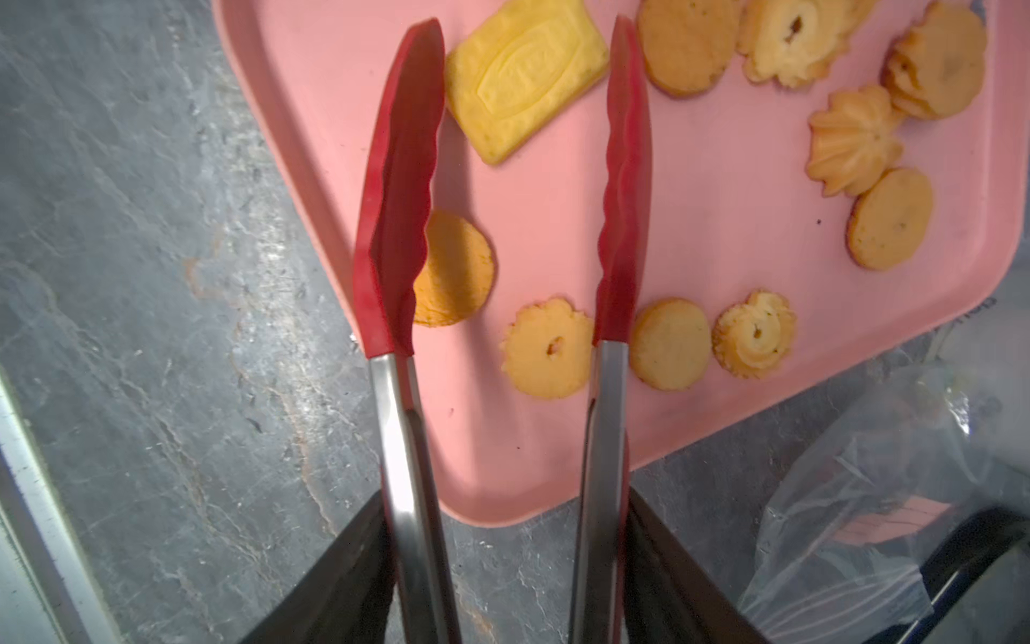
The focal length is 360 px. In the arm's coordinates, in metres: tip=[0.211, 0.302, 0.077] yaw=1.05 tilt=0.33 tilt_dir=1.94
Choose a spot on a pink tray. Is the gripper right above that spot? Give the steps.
Pink tray: at (558, 446)
Where the gripper would land: (478, 406)
Offset right in the image ≈ 0.037 m
Offset up in the image ≈ -0.022 m
Image right, in the arm's axes = (cos(yaw), sin(yaw)) = (cos(1.05), sin(1.05)) = (0.498, 0.867)
Image up, in the arm's axes = (-sin(yaw), cos(yaw)) = (-0.867, 0.498)
Move = offset right · image right + offset up · image up = 0.037 · (0.498, 0.867) + (-0.022) · (-0.867, 0.498) = (0.037, 0.021) m
Goal = tip + move = (0.211, 0.302) + (0.037, 0.021) = (0.248, 0.323) m
Length of the move = √(0.037² + 0.021²) = 0.043 m
Lined up (within 0.02 m)? 0.043 ≥ 0.02, so no
